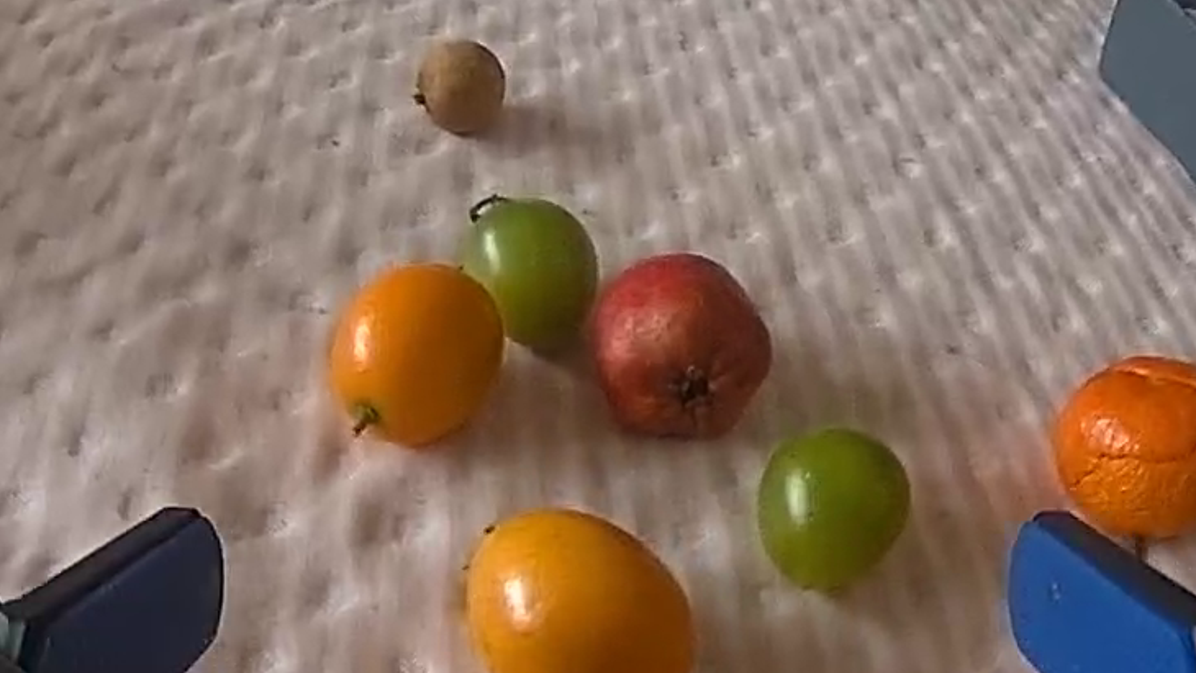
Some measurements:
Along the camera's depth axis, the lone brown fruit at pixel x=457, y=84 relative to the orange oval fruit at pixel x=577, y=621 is farther.
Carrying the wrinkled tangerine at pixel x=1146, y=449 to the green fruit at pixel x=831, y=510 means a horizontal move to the left in the frame.
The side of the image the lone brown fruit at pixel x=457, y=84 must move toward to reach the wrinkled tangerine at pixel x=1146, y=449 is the right.
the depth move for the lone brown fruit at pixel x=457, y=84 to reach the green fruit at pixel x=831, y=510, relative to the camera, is closer
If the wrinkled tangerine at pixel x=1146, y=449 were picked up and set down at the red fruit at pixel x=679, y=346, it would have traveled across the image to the left.
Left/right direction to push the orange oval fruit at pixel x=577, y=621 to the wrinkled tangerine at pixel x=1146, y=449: right.
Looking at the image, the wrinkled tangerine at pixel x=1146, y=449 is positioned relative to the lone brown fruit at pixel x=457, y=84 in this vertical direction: down.
